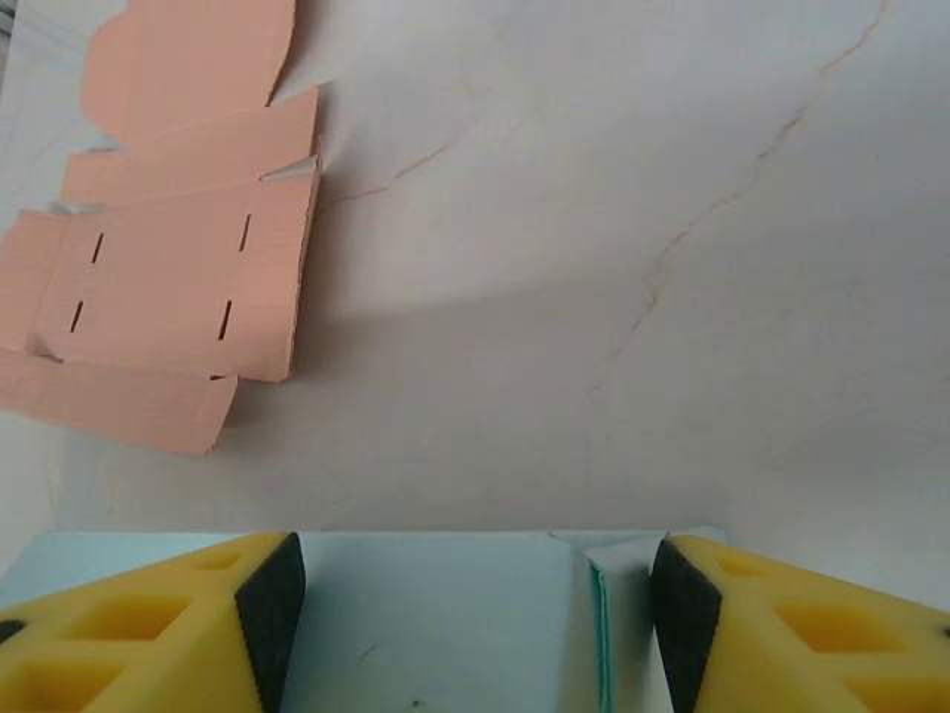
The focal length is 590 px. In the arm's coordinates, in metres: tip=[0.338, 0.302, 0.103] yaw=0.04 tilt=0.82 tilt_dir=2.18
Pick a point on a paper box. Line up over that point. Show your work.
Paper box: pixel (447, 626)
Going straight down, the gripper lands at: (480, 565)
Offset right in the image ≈ 0.001 m
Offset up in the image ≈ -0.007 m
Image right, in the arm's axes = (cos(yaw), sin(yaw)) = (cos(0.04), sin(0.04)) = (0.999, 0.040)
Image up, in the arm's axes = (-sin(yaw), cos(yaw)) = (-0.040, 0.999)
Move = offset right · image right + offset up · image up = 0.001 · (0.999, 0.040) + (-0.007) · (-0.040, 0.999) = (0.001, -0.007) m
New position = tip + move = (0.338, 0.302) + (0.001, -0.007) = (0.339, 0.295) m
Length of the move = √(0.001² + (-0.007)²) = 0.007 m
Lined up already (within 0.02 m)? 0.007 < 0.02, so yes
